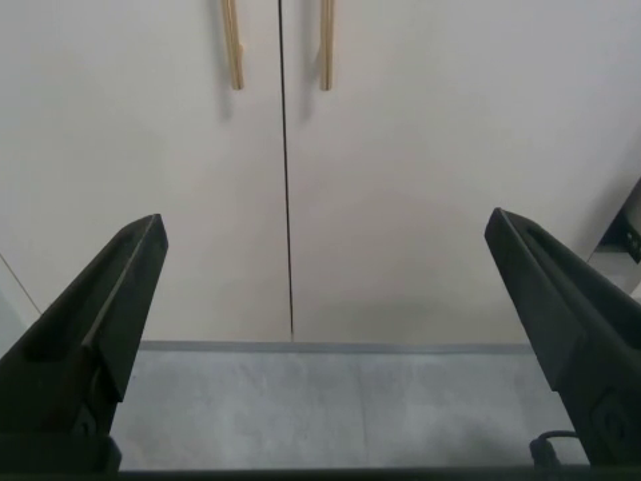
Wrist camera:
- depth reading for the surface at (508, 122): 406 millimeters
- distant one of the surface at (7, 154), the surface at (365, 302): the surface at (365, 302)
- distance from camera to the surface at (626, 58): 374 millimeters
- the surface at (366, 154) distance from the surface at (365, 302): 222 millimeters
- the surface at (339, 453) camera range: 622 millimeters
- the surface at (418, 143) observed depth: 416 millimeters
- camera range to the surface at (366, 154): 421 millimeters
